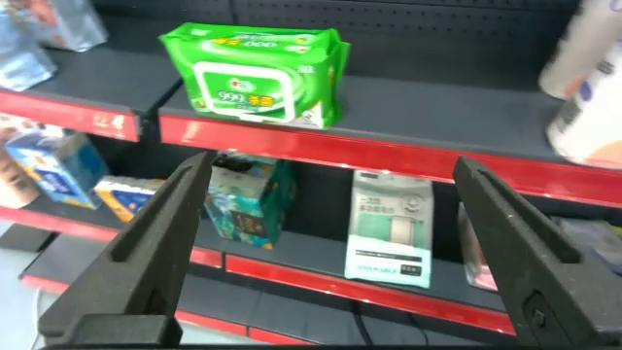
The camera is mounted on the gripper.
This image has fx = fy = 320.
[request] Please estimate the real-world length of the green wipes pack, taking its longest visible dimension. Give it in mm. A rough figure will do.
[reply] 178 millimetres
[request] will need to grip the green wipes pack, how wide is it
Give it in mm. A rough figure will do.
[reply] 104 millimetres
